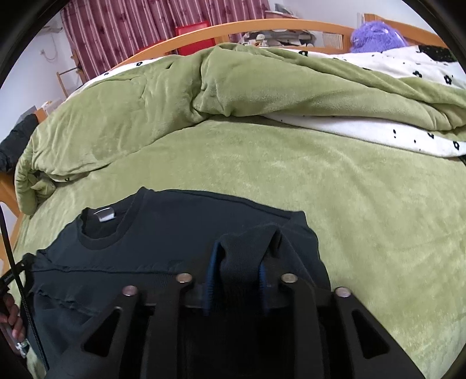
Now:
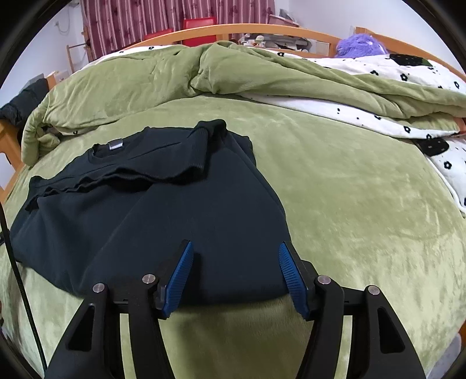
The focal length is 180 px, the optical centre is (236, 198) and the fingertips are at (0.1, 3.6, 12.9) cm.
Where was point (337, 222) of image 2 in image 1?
[413, 336]
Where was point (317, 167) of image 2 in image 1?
[397, 253]
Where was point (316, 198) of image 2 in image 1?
[398, 312]
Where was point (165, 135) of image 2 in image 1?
[167, 208]
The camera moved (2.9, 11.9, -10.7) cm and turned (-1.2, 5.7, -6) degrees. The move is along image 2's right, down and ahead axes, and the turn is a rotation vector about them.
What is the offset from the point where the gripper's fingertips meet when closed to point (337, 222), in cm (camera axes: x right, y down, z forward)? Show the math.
In image 1: (413, 336)
Lens distortion: too large to triangulate
Depth ~ 18.8 cm
Right of the camera ~ 11.9 cm
Down from the camera ~ 2.8 cm
Offset = (right, down, depth) - fingertips = (11.9, 2.8, 18.8) - (0.1, 3.6, 12.9) = (11.8, -0.8, 5.9) cm
Is that point where the fingertips would close? no
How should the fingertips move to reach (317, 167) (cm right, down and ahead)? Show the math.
In image 1: (397, 253)
Lens distortion: too large to triangulate
Depth ~ 24.8 cm
Right of the camera ~ 12.2 cm
Down from the camera ~ -4.8 cm
Offset = (right, down, depth) - fingertips = (12.2, -4.8, 24.8) - (0.1, 3.6, 12.9) = (12.1, -8.4, 11.9) cm
Is that point where the fingertips would close? no
